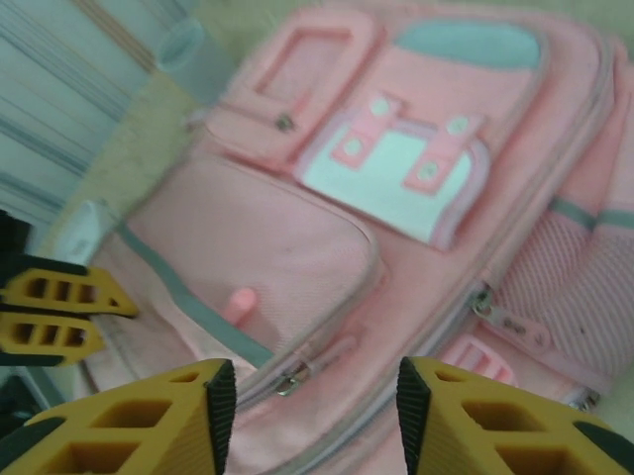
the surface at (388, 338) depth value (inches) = 7.5
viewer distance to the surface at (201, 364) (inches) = 3.4
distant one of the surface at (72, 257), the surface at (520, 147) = surface at (72, 257)
